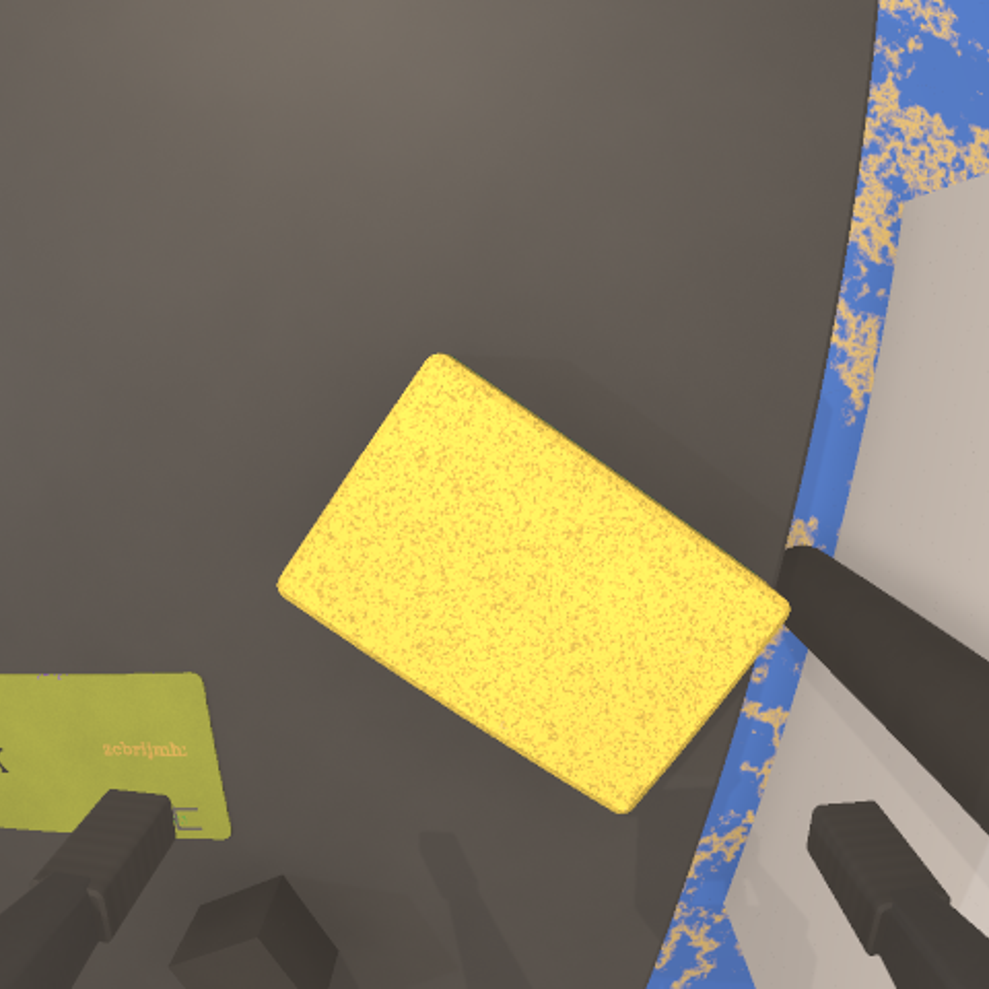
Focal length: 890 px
> How far to go forward till I'm level with the card? Roughly is fine.
Approximately 0.12 meters.
> Please give the three-axis offset from the jaws to the cube at (256, 942). Roughly is fine.
0.06 meters to the left, 0.09 meters down, 0.09 meters forward.
> Say how far the tool tip is from the sponge at (530, 588). Roughly is fine.
Approximately 0.10 meters.
> how far forward along the gripper's axis is pixel (460, 792) relative to the finger tips
Roughly is fine.
Approximately 0.12 meters.
> To center the gripper on the card, go left or right?
Left.
> side-to-side offset of pixel (460, 792) from fingertips
Roughly is fine.
0.01 meters to the left.
